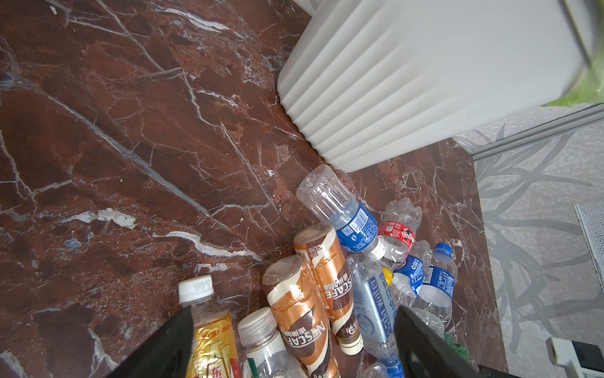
Work out how far the red-orange labelled bottle at (212, 343) is from pixel (517, 4).
Answer: Estimated: 33.2 cm.
How far back from the lens is the brown-gold bottle at (304, 315)?
Answer: It's roughly 24.1 cm from the lens.
I want the one farther from the camera, pixel (517, 4) or pixel (442, 278).
Answer: Pixel (442, 278) is the farther one.
How far is the red-orange labelled bottle at (212, 343) from me, looking through this camera?
Answer: Around 18.9 cm.
What is the distance between the camera and pixel (368, 71)?
Answer: It's 24.8 cm away.
Looking at this photo, what's the depth of pixel (268, 161)?
Answer: I'd say 33.2 cm.
Range to pixel (453, 377)?
Answer: 6.2 cm or so.
